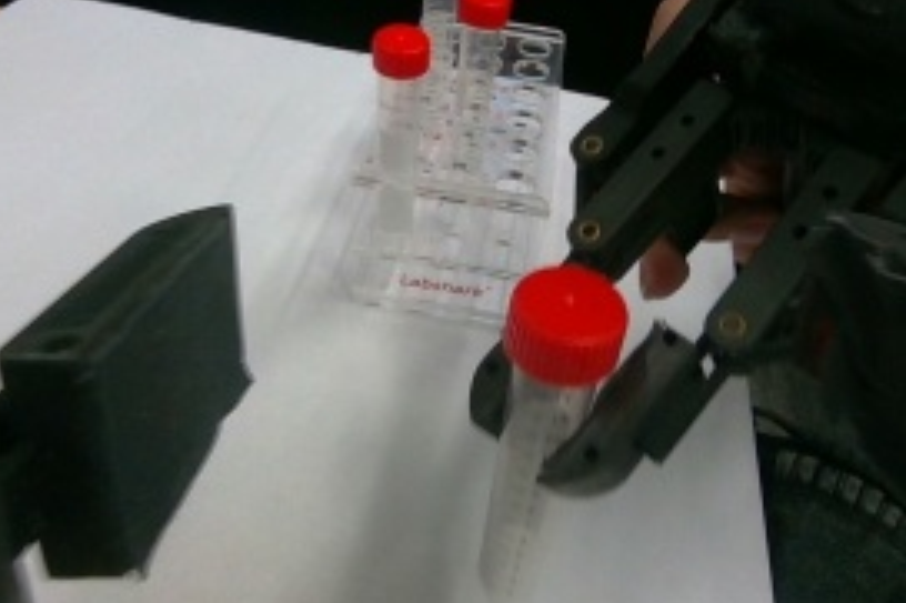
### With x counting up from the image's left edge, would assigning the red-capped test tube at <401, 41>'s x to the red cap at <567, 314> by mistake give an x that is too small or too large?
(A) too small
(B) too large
A

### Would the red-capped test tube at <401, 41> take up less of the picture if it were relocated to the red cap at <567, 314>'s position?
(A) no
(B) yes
A

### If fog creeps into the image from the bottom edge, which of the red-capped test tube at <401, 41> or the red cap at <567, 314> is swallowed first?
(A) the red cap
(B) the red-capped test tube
A

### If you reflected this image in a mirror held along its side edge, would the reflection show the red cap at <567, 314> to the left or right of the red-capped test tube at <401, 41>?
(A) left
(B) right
A

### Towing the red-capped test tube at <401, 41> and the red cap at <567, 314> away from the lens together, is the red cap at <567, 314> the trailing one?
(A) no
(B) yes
B

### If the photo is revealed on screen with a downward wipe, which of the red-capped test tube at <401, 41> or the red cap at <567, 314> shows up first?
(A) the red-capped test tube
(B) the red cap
A

